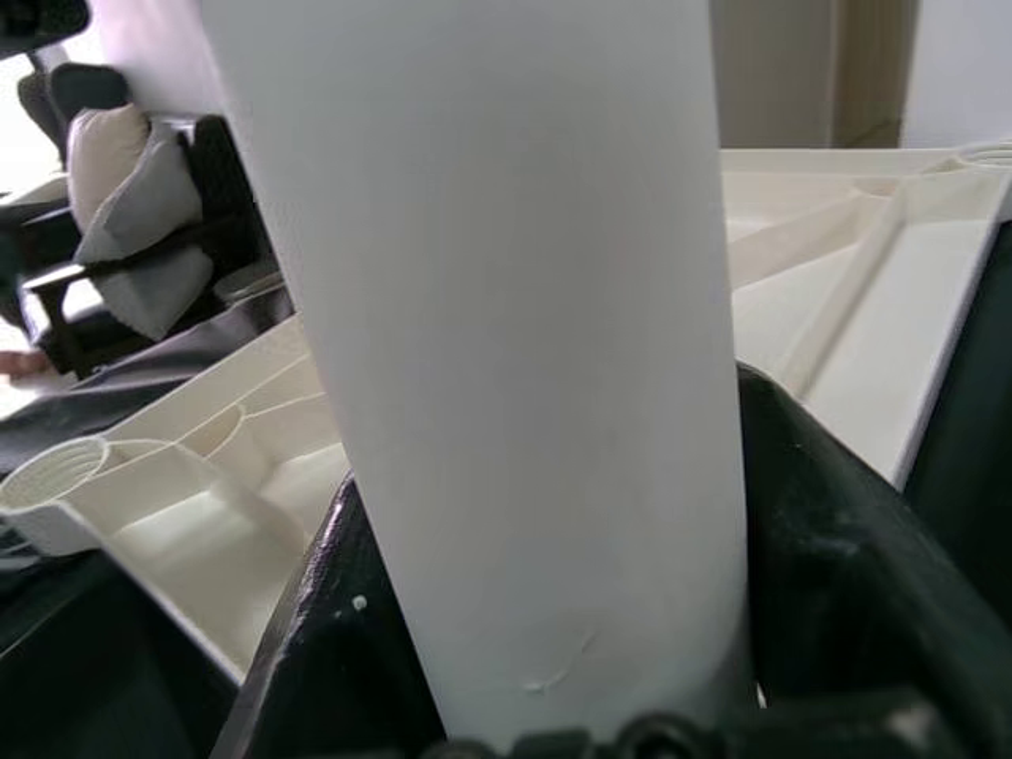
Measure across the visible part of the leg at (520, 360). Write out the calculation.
Real size ≈ 3.7 cm
Endpoints: (322, 376), (730, 345)
Size in the image = √((730 − 322)² + (376 − 345)²) = 409 px
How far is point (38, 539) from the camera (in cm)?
29.4
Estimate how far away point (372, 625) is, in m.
0.058
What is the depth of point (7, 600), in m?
0.236
